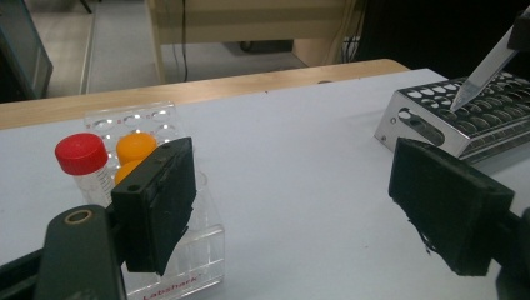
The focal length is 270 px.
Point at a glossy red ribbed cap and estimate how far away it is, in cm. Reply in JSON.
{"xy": [81, 155], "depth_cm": 12.8}
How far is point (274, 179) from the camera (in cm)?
30.0
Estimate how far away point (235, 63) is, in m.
2.073
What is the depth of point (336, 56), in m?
1.845
